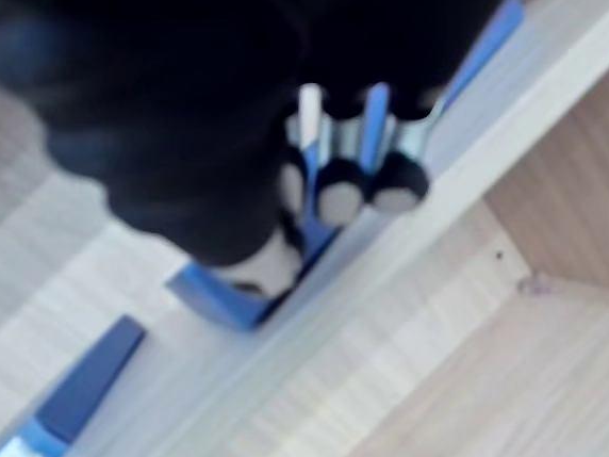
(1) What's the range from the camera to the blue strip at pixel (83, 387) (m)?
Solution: 0.266 m
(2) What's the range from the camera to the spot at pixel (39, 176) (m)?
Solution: 0.393 m
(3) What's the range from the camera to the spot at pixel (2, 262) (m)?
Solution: 0.395 m
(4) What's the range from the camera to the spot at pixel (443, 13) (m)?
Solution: 0.070 m
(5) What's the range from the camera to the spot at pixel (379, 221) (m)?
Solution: 0.171 m
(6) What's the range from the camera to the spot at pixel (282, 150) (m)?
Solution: 0.070 m
